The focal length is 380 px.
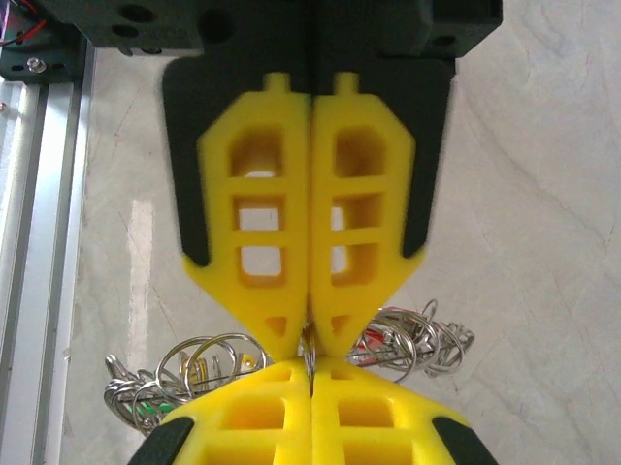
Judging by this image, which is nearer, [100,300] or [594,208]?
[100,300]

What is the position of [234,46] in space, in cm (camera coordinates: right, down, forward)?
(-1.2, -3.2, 6.4)

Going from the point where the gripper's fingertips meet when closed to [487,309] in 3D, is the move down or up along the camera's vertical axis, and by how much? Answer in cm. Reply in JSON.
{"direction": "down", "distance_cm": 2.5}

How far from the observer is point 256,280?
0.08 metres

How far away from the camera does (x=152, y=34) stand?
0.245 feet

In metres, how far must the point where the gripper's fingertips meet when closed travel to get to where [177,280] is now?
0.23

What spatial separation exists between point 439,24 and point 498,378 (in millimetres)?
287

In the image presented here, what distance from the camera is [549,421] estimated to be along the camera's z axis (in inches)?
10.87

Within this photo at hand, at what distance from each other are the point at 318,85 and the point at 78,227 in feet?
1.00

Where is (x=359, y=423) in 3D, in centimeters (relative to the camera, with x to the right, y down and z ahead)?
(1.0, 3.7, 7.3)

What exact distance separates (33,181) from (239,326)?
0.21m

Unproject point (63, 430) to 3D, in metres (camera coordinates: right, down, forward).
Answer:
(-0.166, 0.135, 0.259)

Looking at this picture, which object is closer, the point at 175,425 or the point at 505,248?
the point at 175,425

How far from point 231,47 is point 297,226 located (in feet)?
0.11

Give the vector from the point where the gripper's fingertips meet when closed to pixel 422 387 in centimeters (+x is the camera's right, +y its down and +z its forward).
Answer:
(8.4, 7.8, 18.7)

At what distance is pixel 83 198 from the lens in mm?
314

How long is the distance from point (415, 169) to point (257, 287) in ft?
0.13

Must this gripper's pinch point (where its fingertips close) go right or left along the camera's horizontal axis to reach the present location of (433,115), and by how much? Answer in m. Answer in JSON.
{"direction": "right", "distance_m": 0.022}

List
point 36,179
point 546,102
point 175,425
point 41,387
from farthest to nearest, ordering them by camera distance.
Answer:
point 546,102 → point 36,179 → point 41,387 → point 175,425

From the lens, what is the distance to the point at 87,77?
1.158ft

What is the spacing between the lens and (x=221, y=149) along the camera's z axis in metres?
0.07

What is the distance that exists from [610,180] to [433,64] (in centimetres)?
37.7

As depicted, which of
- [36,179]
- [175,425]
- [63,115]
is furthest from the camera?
[63,115]

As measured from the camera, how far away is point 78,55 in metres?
0.35

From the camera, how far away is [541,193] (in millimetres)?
337

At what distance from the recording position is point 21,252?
29.7 centimetres

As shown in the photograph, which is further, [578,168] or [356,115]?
[578,168]
